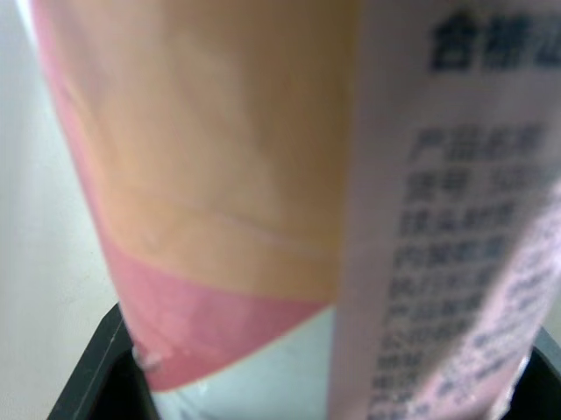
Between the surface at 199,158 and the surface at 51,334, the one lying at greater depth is the surface at 51,334.
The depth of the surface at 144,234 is 0.05 m.
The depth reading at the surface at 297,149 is 0.04 m.
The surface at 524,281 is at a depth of 0.05 m.
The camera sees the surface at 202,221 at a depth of 0.05 m.
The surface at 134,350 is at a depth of 0.07 m.
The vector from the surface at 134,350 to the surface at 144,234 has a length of 0.03 m.
